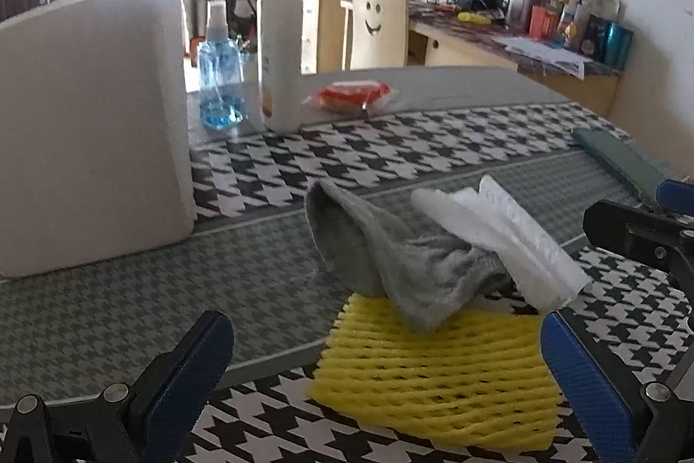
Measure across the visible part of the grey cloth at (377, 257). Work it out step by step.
True span ≈ 9.0 cm
Endpoints: (310, 228), (471, 299)
Span in pixels = √((471 - 310)² + (299 - 228)²) = 176 px
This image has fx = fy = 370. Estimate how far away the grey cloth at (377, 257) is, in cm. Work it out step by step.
Depth = focal length × true span / span in pixels = 370 × 9.0 / 176 = 18.9 cm
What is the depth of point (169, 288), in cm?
18.8
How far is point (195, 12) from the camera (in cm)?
281.6
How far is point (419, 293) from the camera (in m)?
0.179
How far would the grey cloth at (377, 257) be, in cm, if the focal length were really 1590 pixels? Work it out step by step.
Depth = focal length × true span / span in pixels = 1590 × 9.0 / 176 = 81.3 cm
